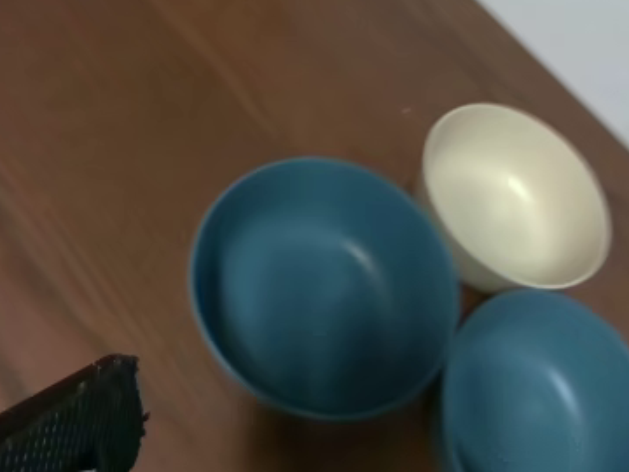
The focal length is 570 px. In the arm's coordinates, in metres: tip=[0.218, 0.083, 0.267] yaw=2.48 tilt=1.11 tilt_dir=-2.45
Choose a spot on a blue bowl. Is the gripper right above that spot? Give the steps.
Blue bowl: at (324, 282)
Going straight down, the gripper lands: below the image
Error right in the image ~ 0.064 m
Error up in the image ~ 0.147 m
Image right, in the arm's axes = (cos(yaw), sin(yaw)) = (cos(2.48), sin(2.48)) = (-0.789, 0.614)
Image up, in the arm's axes = (-sin(yaw), cos(yaw)) = (-0.614, -0.789)
Move = error right * image right + error up * image up = 0.064 * (-0.789, 0.614) + 0.147 * (-0.614, -0.789) = (-0.141, -0.077) m
Goal = tip + move = (0.218, 0.083) + (-0.141, -0.077) = (0.077, 0.006) m
Distance to move = sqrt((-0.141)**2 + (-0.077)**2) = 0.161 m
Lined up (within 0.02 m)? 0.161 >= 0.02, so no
